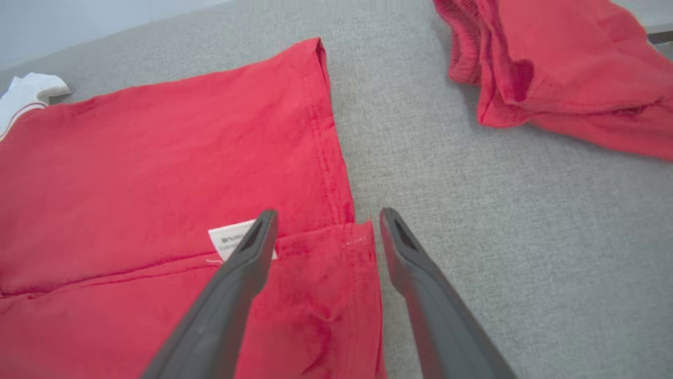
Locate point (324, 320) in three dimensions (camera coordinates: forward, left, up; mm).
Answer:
(145, 7, -63)

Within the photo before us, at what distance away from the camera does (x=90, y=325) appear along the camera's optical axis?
6.05 inches

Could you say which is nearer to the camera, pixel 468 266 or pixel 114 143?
pixel 468 266

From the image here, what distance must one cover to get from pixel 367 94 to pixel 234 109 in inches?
4.25

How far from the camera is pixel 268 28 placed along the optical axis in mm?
253

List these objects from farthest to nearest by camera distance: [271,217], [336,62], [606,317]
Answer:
[336,62], [606,317], [271,217]

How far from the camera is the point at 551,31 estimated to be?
147mm

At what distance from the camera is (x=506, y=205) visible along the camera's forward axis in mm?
159

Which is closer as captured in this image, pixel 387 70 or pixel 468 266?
pixel 468 266

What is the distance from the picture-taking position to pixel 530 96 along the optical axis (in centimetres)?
13.6

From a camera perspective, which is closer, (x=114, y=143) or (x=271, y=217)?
(x=271, y=217)

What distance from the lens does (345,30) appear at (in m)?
0.24

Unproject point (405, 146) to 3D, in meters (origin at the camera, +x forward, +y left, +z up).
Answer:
(0.178, -0.048, 0.043)

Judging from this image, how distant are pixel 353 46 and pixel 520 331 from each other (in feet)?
0.80

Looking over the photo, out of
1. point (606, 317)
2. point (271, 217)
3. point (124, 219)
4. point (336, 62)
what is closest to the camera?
point (271, 217)

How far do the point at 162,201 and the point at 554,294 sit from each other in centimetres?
26.0

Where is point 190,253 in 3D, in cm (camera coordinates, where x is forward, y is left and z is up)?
(16.8, 9.6, -3.0)

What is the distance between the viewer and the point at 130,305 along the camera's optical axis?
0.16 metres

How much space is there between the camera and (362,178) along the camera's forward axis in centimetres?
17.3

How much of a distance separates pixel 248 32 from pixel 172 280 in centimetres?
24.3

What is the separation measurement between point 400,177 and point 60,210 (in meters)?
0.26

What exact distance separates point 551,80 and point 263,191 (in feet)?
0.59

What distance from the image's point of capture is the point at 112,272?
16.9 cm
